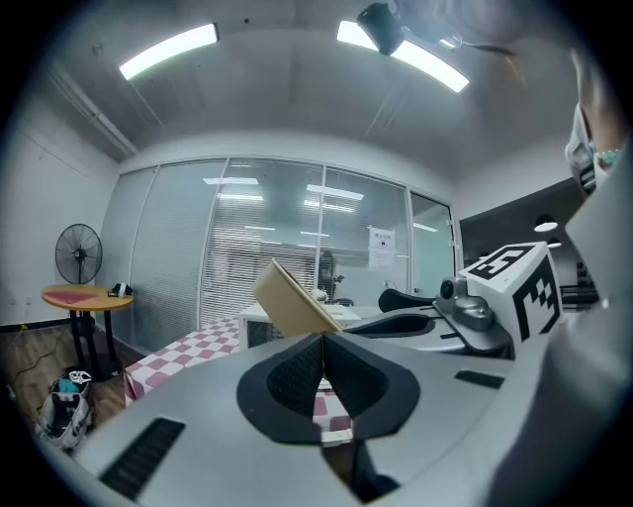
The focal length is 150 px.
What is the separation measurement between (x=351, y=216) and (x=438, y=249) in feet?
4.224

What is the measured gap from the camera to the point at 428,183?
5.600 ft

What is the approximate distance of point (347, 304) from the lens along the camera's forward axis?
135.1 centimetres

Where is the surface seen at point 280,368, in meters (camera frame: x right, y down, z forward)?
(-0.020, 0.058, 0.064)

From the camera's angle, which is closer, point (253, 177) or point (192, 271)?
point (192, 271)

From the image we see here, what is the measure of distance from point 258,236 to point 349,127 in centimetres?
180.0

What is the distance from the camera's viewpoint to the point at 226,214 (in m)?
1.280

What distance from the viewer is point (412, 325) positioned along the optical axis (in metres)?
0.121

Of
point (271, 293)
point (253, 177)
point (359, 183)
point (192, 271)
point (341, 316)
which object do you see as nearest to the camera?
point (271, 293)

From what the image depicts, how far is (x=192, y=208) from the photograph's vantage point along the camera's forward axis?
4.014ft

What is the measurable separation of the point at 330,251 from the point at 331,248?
3.0 centimetres

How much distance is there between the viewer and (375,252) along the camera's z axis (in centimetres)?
145.9

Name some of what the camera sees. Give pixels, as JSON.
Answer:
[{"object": "container", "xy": [294, 300]}]

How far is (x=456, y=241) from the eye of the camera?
1.683 m

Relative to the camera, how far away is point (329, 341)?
0.315 ft

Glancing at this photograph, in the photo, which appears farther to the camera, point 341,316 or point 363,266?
point 363,266

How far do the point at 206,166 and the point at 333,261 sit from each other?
5.751ft

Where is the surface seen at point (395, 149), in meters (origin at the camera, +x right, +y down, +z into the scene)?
(1.046, -1.456, 1.669)
